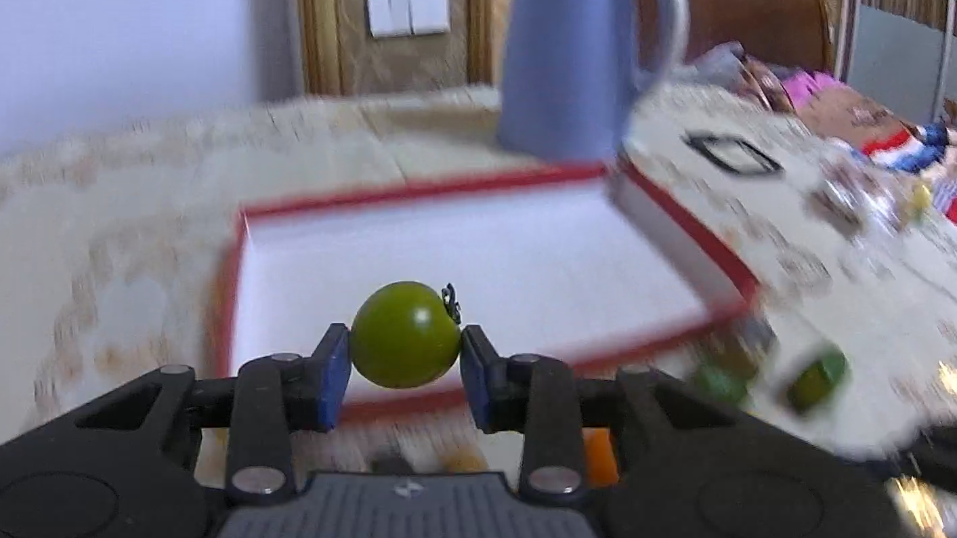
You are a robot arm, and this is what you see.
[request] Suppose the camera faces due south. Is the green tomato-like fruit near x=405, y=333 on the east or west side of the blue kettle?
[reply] east
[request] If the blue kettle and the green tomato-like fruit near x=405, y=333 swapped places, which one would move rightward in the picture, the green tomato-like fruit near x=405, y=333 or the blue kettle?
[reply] the green tomato-like fruit
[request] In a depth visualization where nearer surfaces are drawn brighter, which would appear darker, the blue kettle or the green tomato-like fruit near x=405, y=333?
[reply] the blue kettle
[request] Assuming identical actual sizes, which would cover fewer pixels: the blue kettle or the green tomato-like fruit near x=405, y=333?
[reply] the blue kettle
